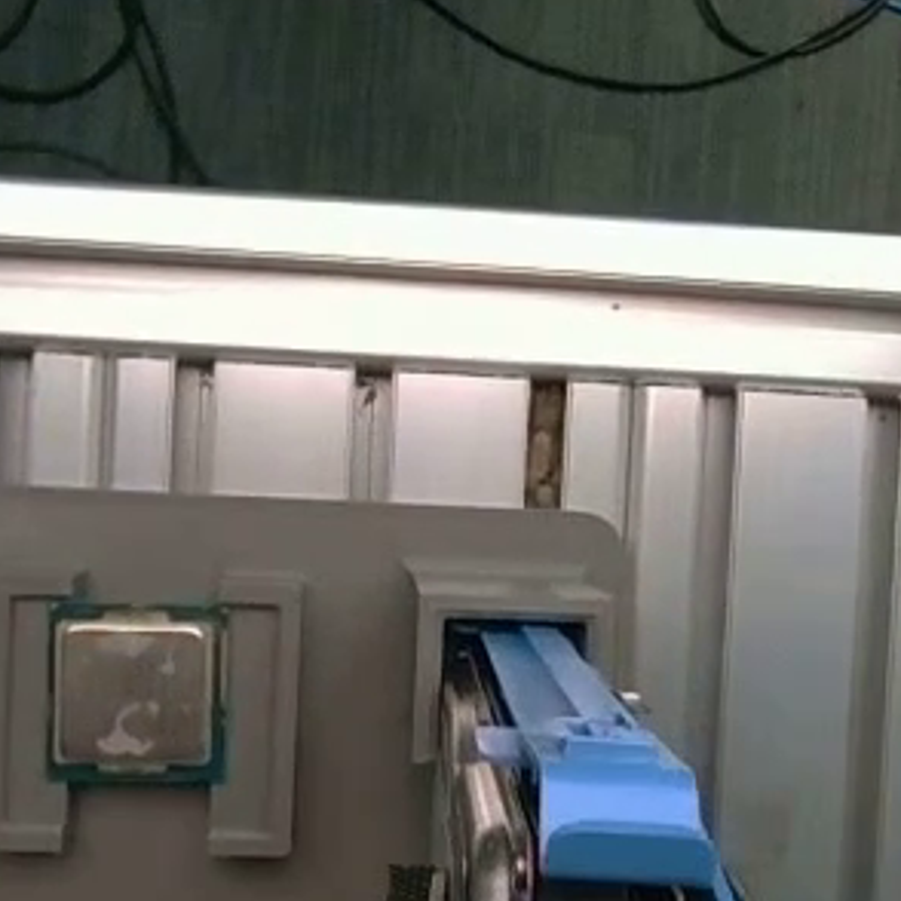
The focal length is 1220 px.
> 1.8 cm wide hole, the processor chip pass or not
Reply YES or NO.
NO.
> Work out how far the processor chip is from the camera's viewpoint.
25.0 cm.
